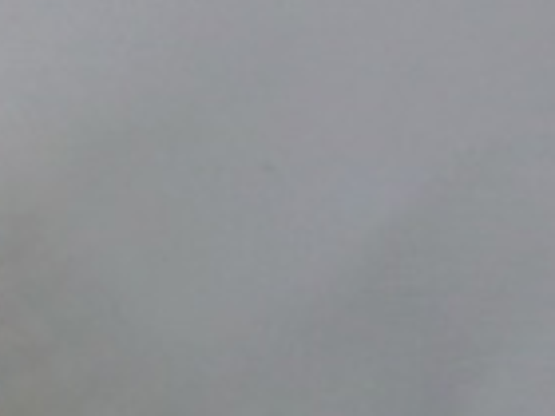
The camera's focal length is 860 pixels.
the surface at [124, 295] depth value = 219 mm.
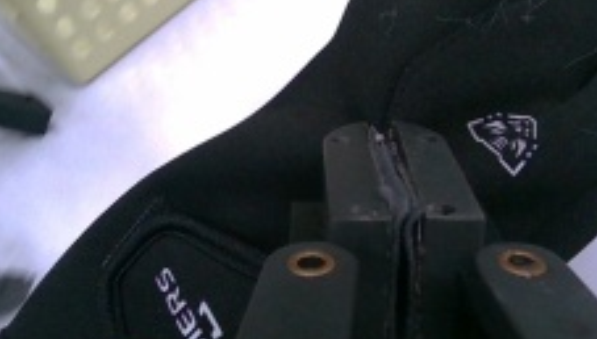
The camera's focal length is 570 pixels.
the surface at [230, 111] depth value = 277 mm.
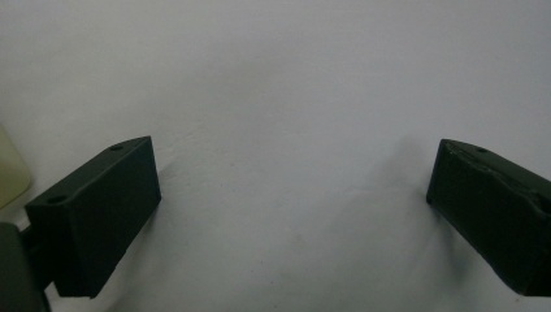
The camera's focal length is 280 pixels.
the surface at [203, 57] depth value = 121 mm.
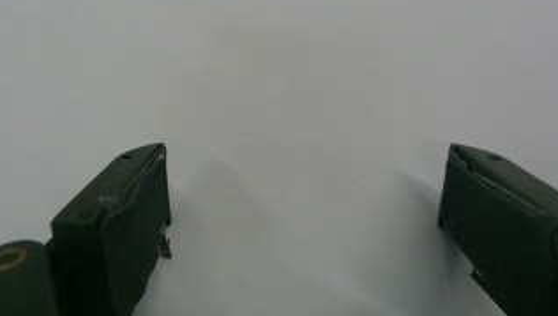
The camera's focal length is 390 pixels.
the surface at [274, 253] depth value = 122 mm.
